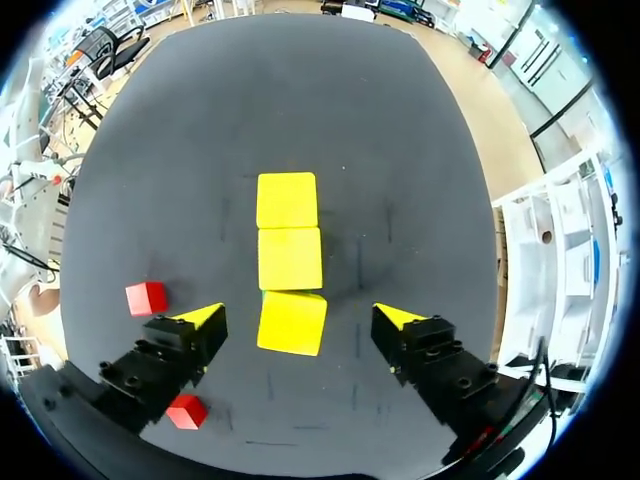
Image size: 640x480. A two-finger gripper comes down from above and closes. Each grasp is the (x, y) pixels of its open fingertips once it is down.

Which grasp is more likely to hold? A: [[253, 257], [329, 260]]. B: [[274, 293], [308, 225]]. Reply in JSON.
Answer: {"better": "A", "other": "too_narrow"}

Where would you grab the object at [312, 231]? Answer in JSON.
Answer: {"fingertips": [[249, 266], [333, 264]]}

